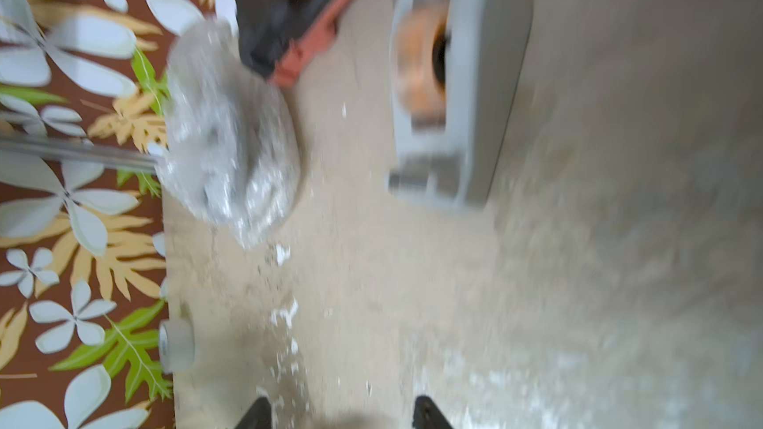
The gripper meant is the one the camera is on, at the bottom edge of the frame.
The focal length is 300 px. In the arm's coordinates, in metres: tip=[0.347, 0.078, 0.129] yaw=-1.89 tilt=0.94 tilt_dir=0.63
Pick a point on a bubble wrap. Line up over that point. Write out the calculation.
Bubble wrap: pixel (228, 169)
Where the gripper would land: (491, 342)
Error right in the picture ≈ -0.223 m
Error up in the picture ≈ 0.126 m
Picture right, in the arm's axes = (cos(yaw), sin(yaw)) = (cos(-1.89), sin(-1.89)) = (-0.314, -0.949)
Picture up, in the arm's axes = (-sin(yaw), cos(yaw)) = (0.949, -0.314)
Move = error right * picture right + error up * picture up = -0.223 * (-0.314, -0.949) + 0.126 * (0.949, -0.314) = (0.190, 0.172) m
Target = tip + move = (0.347, 0.078) + (0.190, 0.172) = (0.537, 0.250) m
Distance to move = sqrt(0.190^2 + 0.172^2) = 0.256 m
Lined up before moving (within 0.02 m)? 0.256 >= 0.02, so no
